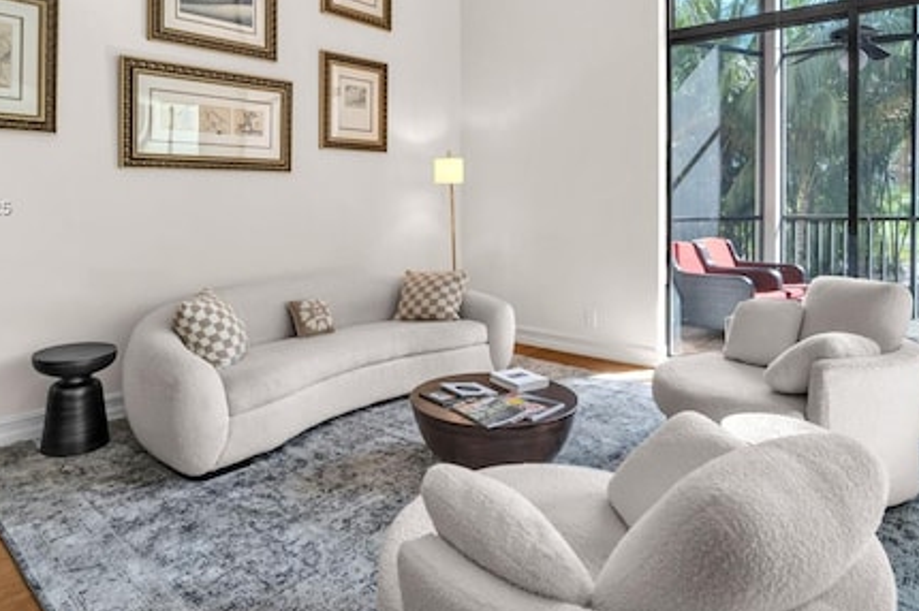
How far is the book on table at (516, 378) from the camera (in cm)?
307.4
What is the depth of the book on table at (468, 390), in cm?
296.5
